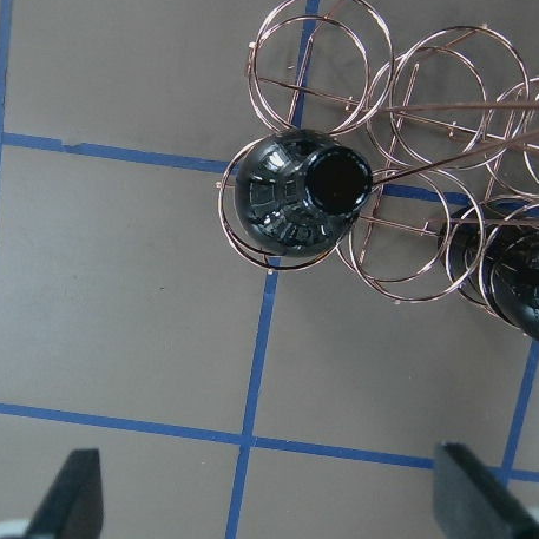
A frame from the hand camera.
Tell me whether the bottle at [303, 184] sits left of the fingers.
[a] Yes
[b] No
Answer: [b]
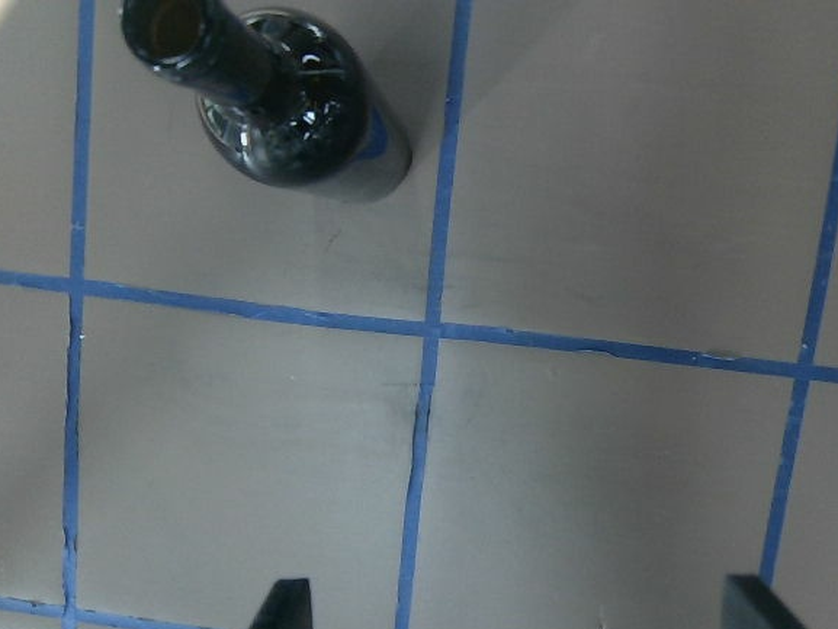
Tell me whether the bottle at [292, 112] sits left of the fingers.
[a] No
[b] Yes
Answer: [b]
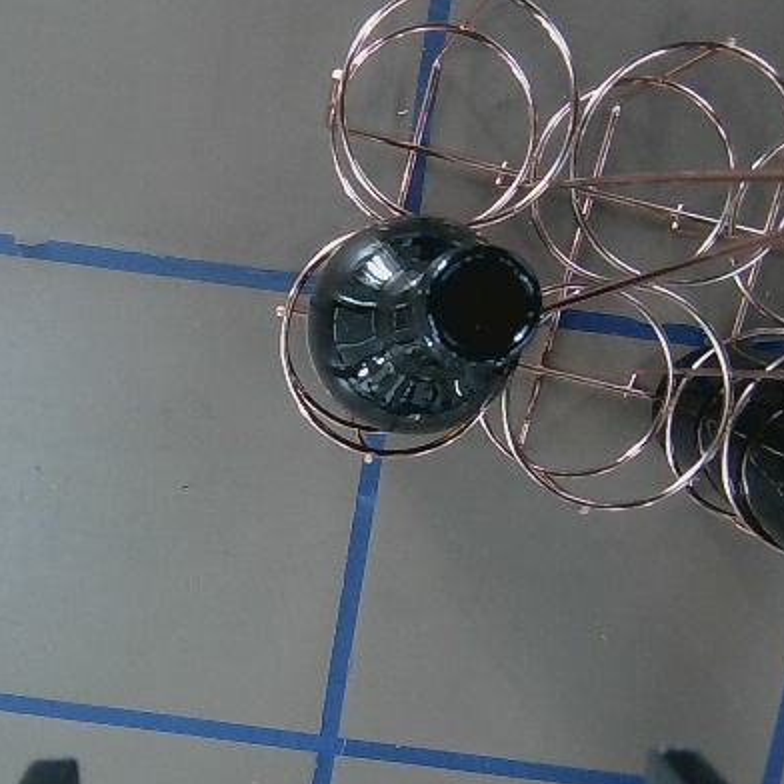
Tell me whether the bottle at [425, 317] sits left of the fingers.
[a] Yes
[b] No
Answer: [b]
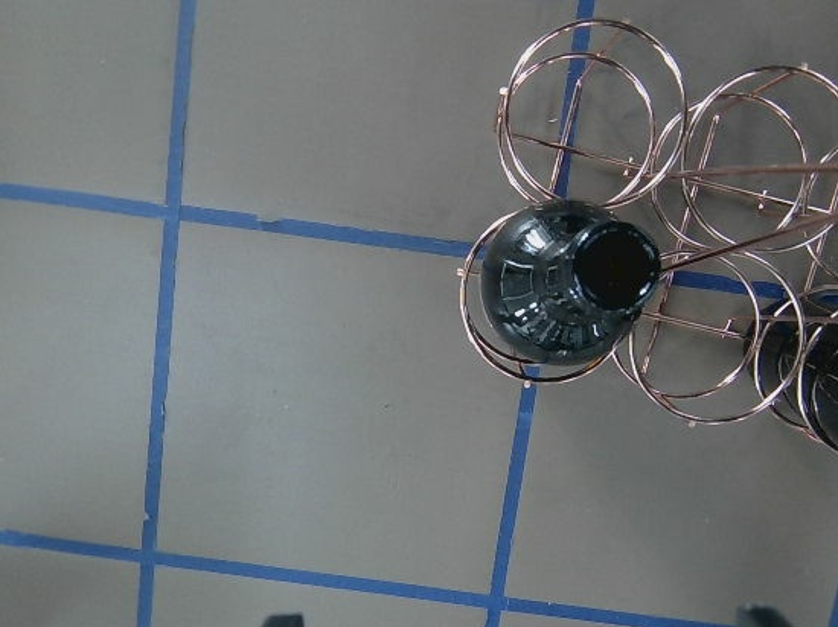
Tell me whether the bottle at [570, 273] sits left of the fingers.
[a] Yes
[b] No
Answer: [b]
